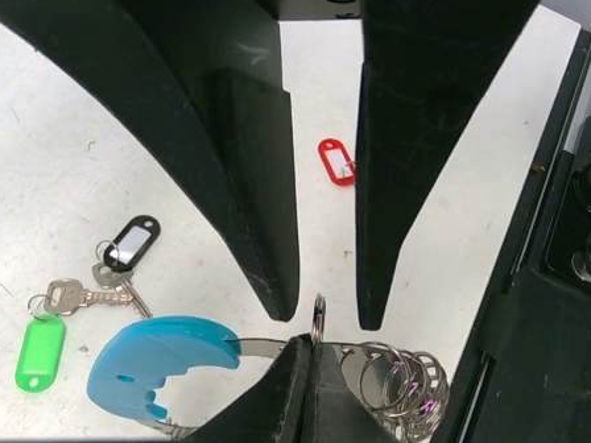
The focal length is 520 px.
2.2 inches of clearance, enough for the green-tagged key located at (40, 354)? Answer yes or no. Yes
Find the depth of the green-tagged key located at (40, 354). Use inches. 12.3 inches
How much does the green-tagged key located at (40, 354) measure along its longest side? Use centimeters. 4.8 centimeters
